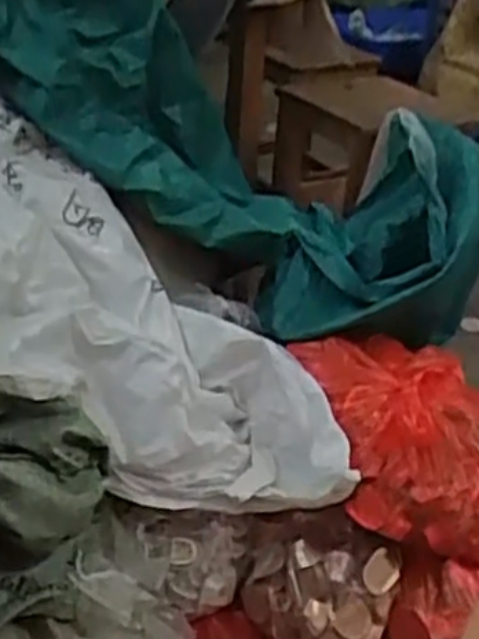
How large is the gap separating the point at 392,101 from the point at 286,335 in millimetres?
1401

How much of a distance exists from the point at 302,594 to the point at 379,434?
8.39 inches

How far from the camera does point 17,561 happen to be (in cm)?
89.3

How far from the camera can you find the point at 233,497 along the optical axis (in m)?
1.052

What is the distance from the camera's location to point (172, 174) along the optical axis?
1.363 meters

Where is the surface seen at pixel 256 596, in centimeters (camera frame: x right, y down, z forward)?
(2.2, 33.9, 111.5)

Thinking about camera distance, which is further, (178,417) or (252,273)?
(252,273)

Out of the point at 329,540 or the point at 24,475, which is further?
the point at 329,540

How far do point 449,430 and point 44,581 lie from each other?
541mm

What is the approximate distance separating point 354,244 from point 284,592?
0.545 meters

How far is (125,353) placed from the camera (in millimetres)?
1060

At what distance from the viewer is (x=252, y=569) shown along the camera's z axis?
44.69 inches

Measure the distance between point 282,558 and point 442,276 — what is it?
0.459 metres

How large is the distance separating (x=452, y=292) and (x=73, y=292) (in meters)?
0.554

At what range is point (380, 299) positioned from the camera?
1.296 metres

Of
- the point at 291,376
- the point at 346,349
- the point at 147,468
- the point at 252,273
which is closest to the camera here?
the point at 147,468

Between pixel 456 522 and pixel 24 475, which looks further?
pixel 456 522

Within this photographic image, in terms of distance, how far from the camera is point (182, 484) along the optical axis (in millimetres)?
1057

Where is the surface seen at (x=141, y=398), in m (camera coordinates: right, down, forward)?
(-0.109, 0.088, 1.036)

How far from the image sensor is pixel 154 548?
1.085 metres

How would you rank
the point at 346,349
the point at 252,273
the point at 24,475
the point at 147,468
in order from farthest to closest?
the point at 252,273, the point at 346,349, the point at 147,468, the point at 24,475

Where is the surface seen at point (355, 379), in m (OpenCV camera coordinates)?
(0.149, 0.078, 1.206)

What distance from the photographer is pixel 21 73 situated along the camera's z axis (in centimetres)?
124.2
